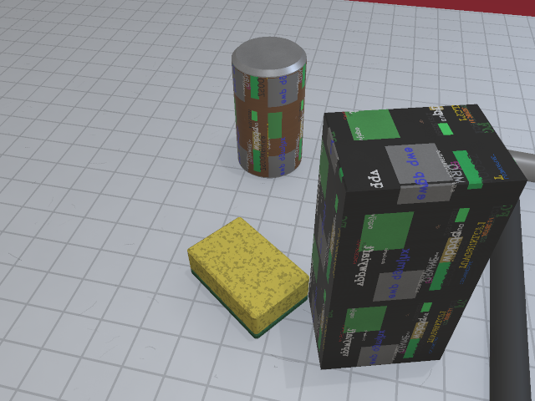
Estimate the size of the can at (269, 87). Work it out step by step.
Real span ≈ 13.1 cm
Opposite edges: (269, 37), (269, 177)
Span in pixels = 177 - 37 = 140 px
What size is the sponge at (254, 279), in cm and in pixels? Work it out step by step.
Real span ≈ 8.8 cm
Opposite edges: (211, 234), (288, 314)
Span in pixels = √((288 - 211)² + (314 - 234)²) = 111 px
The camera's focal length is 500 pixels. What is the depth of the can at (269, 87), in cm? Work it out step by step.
Distance = focal length · real span / span in pixels = 500 · 13.1 / 140 = 46.8 cm
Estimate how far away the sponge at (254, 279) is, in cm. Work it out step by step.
Distance = focal length · real span / span in pixels = 500 · 8.8 / 111 = 39.6 cm
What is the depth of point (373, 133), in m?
0.26
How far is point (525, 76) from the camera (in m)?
0.63
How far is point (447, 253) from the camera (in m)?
0.27
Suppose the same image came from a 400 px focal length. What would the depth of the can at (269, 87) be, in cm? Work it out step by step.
Distance = focal length · real span / span in pixels = 400 · 13.1 / 140 = 37.4 cm
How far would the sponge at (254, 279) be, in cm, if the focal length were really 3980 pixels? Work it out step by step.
Distance = focal length · real span / span in pixels = 3980 · 8.8 / 111 = 315.5 cm
